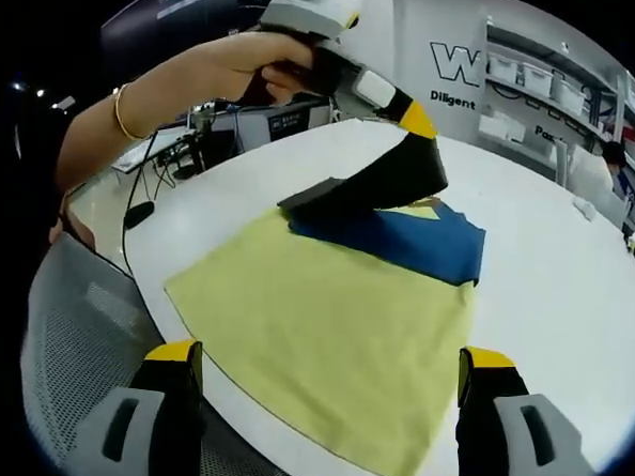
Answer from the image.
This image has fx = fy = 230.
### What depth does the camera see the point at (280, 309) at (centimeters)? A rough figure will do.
24 cm

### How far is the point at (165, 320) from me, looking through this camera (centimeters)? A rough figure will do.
23 cm

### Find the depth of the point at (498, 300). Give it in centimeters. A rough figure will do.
21 cm

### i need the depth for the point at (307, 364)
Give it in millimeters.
187 mm

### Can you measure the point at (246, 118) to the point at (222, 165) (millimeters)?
1781 mm

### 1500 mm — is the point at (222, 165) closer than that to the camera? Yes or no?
Yes

